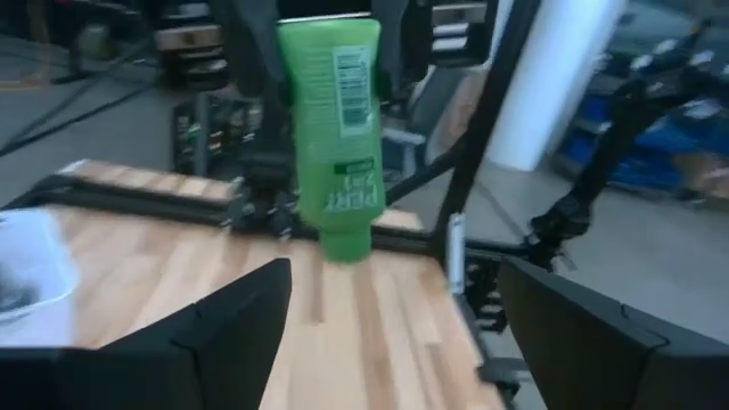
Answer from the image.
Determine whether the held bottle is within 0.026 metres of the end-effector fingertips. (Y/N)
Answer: N.
